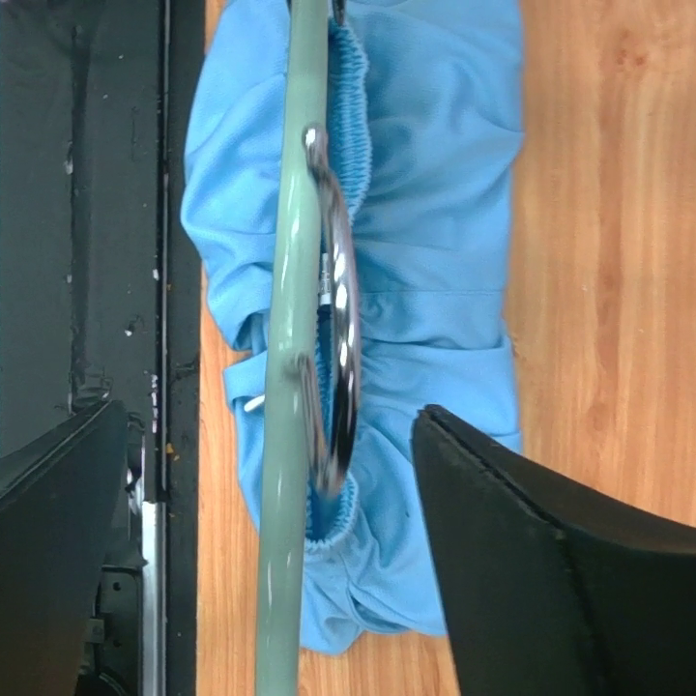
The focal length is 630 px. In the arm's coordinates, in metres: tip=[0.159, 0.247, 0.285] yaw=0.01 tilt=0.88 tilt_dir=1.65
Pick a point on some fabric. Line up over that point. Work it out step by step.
Fabric: pixel (423, 158)
Going straight down, the gripper lands at: (303, 369)
Offset right in the image ≈ 0.073 m
Offset up in the image ≈ 0.128 m
Image right, in the arm's axes = (cos(yaw), sin(yaw)) = (cos(0.01), sin(0.01)) = (1.000, 0.010)
Image up, in the arm's axes = (-sin(yaw), cos(yaw)) = (-0.010, 1.000)
Move = offset right × image right + offset up × image up = 0.073 × (1.000, 0.010) + 0.128 × (-0.010, 1.000) = (0.072, 0.129) m
Target = tip + move = (0.159, 0.247) + (0.072, 0.129) = (0.231, 0.376) m
Distance to move = √(0.072² + 0.129²) = 0.148 m
Already lined up (within 0.02 m)? 0.148 ≥ 0.02, so no
